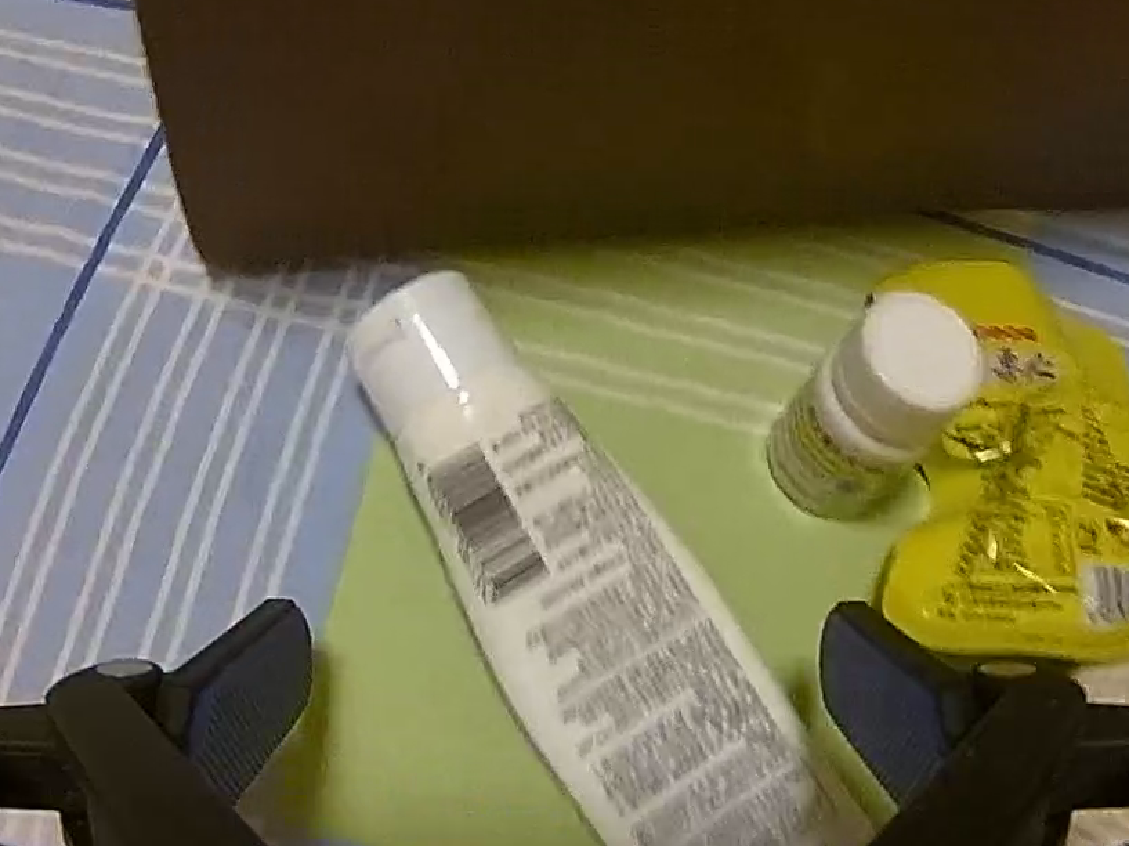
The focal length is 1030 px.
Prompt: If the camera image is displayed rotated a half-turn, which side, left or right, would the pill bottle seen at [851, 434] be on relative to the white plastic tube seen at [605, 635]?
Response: Left.

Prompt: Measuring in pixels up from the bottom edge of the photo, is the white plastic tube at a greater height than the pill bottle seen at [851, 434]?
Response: No.

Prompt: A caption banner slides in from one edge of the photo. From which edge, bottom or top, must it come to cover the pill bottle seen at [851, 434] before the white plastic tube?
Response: Top.

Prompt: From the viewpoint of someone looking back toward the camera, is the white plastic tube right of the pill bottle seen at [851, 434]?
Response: Yes.

